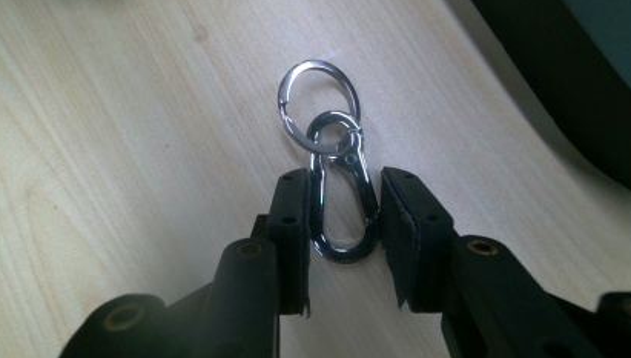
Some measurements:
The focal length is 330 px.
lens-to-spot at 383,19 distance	11.6 centimetres
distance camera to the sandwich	not in frame
